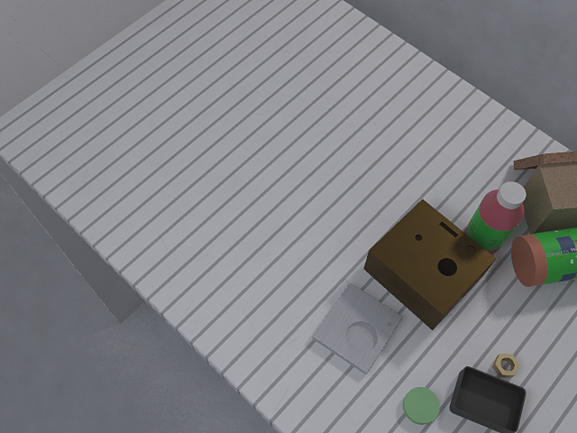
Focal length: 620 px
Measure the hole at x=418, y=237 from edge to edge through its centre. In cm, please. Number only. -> 0.9
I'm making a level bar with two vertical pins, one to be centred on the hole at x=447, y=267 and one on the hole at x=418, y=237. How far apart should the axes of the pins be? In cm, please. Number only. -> 5.0
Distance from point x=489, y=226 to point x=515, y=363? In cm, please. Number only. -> 16.7
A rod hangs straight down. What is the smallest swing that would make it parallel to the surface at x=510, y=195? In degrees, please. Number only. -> 90
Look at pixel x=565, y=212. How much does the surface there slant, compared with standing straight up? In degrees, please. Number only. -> 2
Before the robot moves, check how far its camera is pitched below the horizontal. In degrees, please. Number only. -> 63
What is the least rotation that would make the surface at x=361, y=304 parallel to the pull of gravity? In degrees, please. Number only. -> 90
